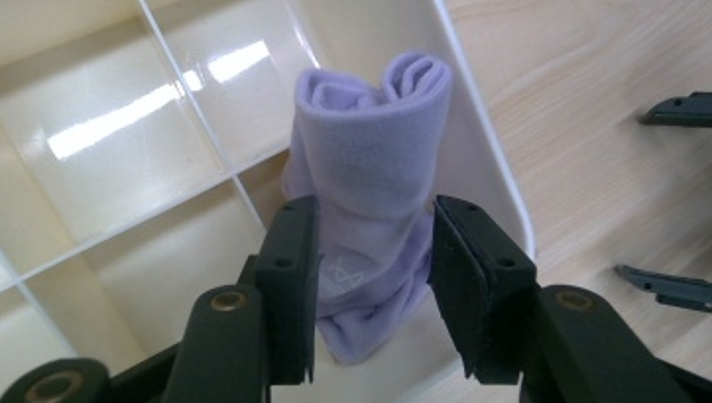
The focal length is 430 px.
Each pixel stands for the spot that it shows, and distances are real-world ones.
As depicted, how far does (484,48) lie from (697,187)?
15.8cm

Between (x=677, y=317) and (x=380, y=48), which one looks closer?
(x=380, y=48)

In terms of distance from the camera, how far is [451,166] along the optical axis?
4.94 inches

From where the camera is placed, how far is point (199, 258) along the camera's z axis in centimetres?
15.6

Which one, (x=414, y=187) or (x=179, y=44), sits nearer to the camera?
(x=414, y=187)

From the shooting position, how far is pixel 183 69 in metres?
0.151

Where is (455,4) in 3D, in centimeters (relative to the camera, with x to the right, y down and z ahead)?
(4.3, -8.6, 18.9)

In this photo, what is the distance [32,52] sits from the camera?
132mm

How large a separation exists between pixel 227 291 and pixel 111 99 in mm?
110

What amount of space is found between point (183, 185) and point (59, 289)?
0.175 feet

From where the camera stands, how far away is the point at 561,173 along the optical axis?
21.6cm

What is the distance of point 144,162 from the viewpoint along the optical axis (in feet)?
0.484

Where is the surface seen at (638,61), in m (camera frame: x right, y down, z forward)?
(0.146, -0.073, 0.229)

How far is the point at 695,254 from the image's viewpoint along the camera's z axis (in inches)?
9.96

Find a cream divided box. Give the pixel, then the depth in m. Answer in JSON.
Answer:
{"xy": [478, 116], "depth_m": 0.106}

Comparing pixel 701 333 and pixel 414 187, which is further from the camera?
pixel 701 333

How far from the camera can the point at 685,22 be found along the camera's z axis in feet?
0.783

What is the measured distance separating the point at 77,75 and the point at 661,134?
277 millimetres

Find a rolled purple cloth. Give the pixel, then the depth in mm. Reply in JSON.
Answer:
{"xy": [370, 154], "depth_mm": 96}
